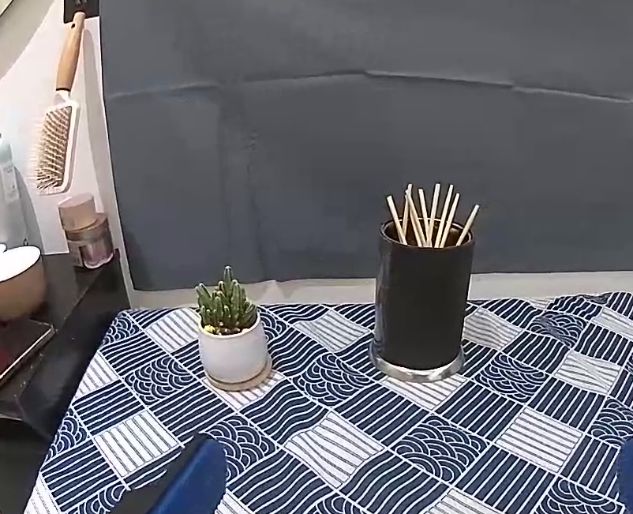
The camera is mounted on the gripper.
Q: Tell me how far into the scene pixel (x=284, y=268) sits, measured from the camera.
A: Around 0.751 meters.
Q: What distance is there between pixel (x=619, y=133) and pixel (x=450, y=413)?
A: Around 0.528 meters.
Q: depth from camera for pixel (x=619, y=133)
A: Around 0.648 meters.
